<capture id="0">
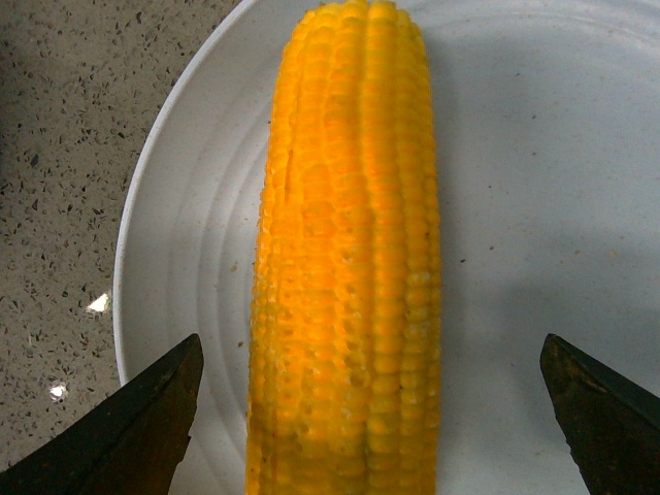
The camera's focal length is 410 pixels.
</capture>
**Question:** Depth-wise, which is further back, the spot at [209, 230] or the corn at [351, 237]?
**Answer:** The spot at [209, 230].

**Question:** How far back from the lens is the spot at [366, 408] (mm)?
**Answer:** Around 84 millimetres.

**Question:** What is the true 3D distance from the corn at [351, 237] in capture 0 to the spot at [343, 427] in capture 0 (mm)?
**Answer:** Around 39 millimetres.

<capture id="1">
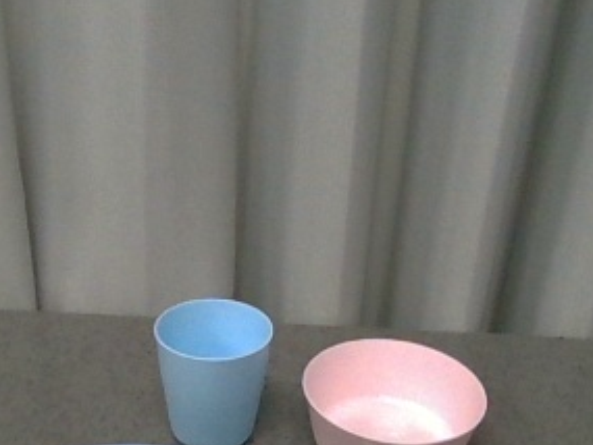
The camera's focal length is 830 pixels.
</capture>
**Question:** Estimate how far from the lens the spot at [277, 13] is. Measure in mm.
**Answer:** Around 646 millimetres.

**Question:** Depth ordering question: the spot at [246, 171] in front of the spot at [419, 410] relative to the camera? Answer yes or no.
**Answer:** No.

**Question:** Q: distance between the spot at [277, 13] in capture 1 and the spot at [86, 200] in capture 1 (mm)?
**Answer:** Around 211 millimetres.

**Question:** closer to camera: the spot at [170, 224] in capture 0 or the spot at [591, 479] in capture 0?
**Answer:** The spot at [591, 479] in capture 0.

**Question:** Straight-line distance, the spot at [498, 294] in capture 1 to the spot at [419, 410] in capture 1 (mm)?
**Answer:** Around 194 millimetres.

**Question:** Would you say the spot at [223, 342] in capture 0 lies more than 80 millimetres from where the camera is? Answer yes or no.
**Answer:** Yes.

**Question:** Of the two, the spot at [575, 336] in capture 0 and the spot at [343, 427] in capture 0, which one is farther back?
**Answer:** The spot at [575, 336] in capture 0.

